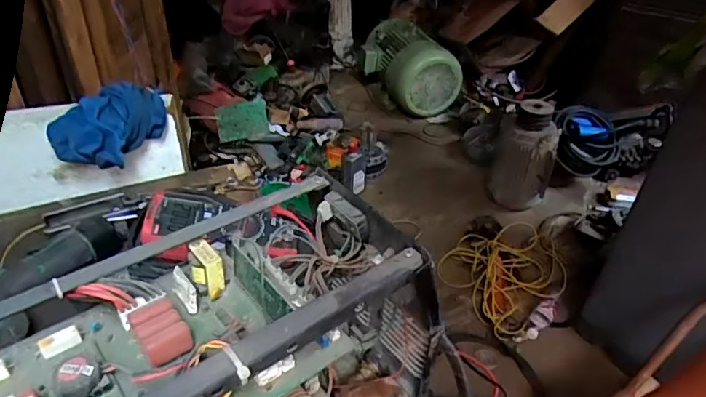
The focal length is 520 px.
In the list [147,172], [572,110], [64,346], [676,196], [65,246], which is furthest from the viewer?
[572,110]

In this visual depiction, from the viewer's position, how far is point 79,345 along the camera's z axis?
1.023 feet

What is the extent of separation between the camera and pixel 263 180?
5.251 feet

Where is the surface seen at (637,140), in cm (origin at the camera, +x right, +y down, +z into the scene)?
(83.6, -17.0, 151.9)

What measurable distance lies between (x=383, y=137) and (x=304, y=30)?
0.422m

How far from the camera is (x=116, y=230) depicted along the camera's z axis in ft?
2.072

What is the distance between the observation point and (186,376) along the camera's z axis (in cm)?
26.7

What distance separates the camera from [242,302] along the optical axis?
1.160 ft

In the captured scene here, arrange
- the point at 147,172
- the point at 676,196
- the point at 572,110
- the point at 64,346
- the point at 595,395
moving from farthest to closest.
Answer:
the point at 572,110, the point at 595,395, the point at 676,196, the point at 147,172, the point at 64,346

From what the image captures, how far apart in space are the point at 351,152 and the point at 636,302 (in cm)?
84.7

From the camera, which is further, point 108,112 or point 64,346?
point 108,112

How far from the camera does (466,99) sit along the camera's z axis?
168.4 cm

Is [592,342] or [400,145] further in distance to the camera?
[400,145]

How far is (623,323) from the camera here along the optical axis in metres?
1.318

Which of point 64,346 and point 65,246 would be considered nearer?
point 64,346

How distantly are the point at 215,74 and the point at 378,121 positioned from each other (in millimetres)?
559

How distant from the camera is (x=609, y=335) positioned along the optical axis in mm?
1363

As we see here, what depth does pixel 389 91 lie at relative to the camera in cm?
167.3

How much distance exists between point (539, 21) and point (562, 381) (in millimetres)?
956

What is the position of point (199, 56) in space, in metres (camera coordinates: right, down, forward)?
(-0.444, -0.413, 1.502)

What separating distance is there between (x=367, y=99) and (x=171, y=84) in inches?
29.53

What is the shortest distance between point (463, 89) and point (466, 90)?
0.033 feet

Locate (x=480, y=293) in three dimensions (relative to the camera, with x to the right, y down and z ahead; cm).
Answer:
(36.4, 27.0, 147.3)
